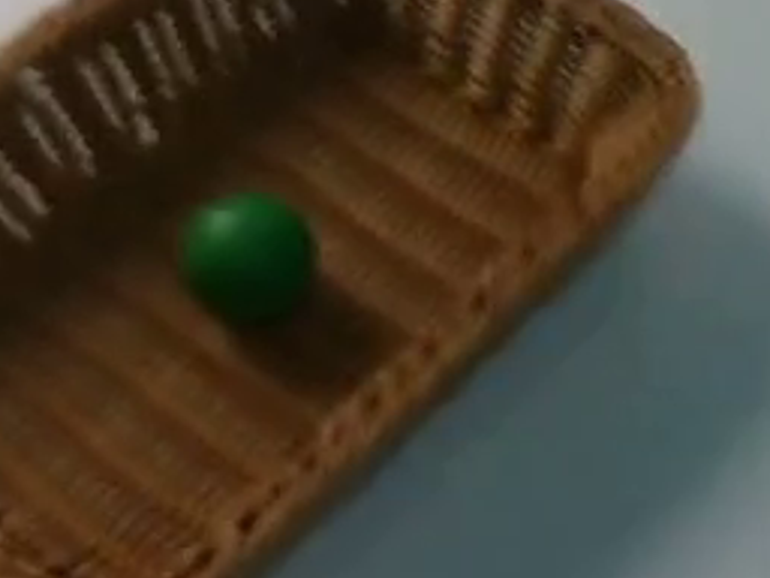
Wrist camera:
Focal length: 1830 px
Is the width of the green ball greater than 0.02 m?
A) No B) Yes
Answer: B
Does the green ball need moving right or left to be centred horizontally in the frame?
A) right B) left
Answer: A
